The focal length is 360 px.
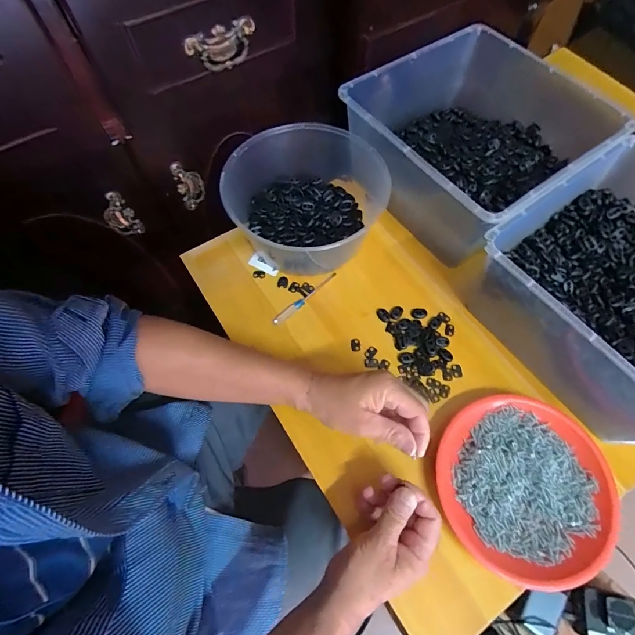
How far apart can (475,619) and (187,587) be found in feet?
1.03

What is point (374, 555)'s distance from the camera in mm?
316

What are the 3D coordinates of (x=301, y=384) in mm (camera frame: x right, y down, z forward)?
(-16, 69, 369)

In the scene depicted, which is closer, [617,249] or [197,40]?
[197,40]

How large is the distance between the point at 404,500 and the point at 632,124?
1.884 feet

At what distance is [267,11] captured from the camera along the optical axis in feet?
1.47

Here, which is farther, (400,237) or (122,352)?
(400,237)

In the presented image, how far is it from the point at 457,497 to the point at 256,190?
0.51 metres

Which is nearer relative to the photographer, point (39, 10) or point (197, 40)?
point (39, 10)

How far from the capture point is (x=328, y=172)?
607mm

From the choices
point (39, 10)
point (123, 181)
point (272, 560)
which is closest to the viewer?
point (39, 10)

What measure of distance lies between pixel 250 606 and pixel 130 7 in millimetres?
680

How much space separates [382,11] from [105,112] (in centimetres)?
38.9

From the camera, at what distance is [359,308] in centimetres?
52.8

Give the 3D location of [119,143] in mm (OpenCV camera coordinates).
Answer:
(-261, -230, 489)

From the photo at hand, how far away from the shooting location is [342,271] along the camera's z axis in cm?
54.6

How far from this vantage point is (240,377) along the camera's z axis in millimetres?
376

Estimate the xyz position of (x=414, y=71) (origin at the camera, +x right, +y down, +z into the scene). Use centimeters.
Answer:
(15.3, -38.4, 57.4)

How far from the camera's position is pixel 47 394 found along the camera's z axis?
0.33 meters

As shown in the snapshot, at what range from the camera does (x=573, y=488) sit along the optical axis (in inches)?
15.80

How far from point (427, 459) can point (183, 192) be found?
1.752ft

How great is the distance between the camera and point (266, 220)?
567 mm

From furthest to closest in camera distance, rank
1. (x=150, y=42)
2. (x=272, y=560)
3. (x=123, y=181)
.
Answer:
1. (x=123, y=181)
2. (x=272, y=560)
3. (x=150, y=42)
